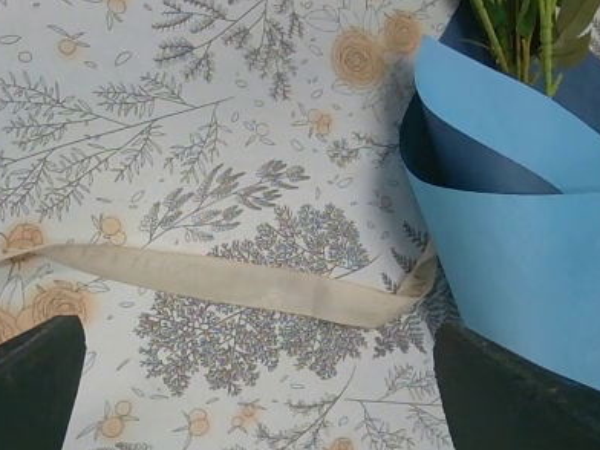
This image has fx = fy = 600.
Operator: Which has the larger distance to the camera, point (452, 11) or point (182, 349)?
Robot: point (452, 11)
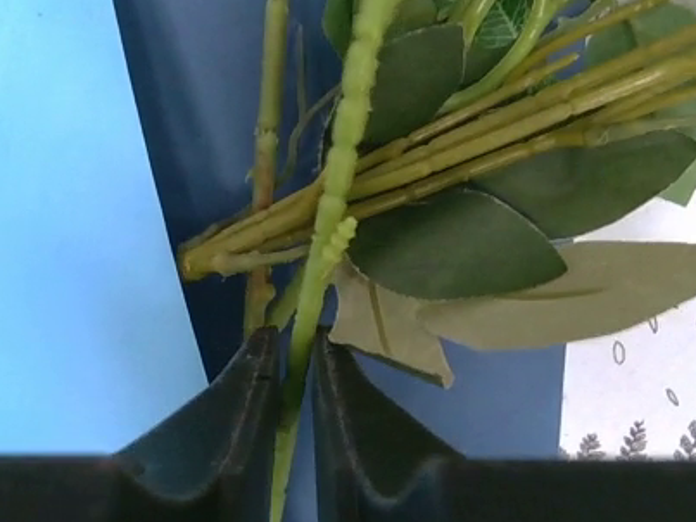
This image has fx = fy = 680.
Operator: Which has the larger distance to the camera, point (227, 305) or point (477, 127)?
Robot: point (227, 305)
